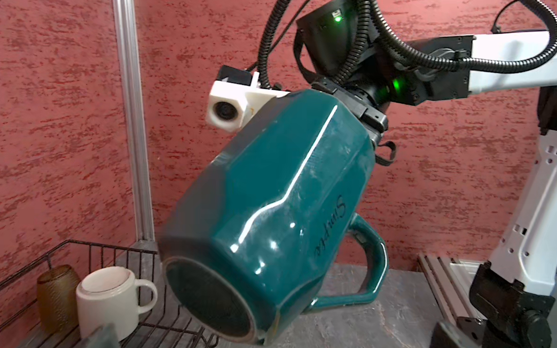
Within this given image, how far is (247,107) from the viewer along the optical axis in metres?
0.270

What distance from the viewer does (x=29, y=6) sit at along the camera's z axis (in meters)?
0.522

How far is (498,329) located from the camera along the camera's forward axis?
0.442 metres

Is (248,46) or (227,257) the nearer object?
(227,257)

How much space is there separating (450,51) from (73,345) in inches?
25.87

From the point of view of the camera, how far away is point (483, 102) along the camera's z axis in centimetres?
68.9

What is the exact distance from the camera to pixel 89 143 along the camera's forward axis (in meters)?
0.688

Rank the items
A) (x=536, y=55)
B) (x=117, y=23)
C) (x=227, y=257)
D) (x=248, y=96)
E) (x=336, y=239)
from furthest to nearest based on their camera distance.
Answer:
(x=117, y=23) > (x=536, y=55) > (x=248, y=96) > (x=336, y=239) > (x=227, y=257)

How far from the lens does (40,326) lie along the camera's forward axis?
563 mm

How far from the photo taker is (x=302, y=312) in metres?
0.149

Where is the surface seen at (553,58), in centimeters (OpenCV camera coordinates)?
(28.4, -11.3, 33.0)

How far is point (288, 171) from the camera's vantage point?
0.140 metres

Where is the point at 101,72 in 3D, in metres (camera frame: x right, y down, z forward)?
(-0.404, -0.217, 0.710)

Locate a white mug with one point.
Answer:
(107,303)

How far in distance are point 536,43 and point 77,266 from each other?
0.831 m

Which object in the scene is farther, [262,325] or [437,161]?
[437,161]

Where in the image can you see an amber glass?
(57, 294)

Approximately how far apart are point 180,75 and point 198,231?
74.1 cm

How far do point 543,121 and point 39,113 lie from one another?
0.784 meters

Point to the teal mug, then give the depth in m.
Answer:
[265,220], 0.126 m
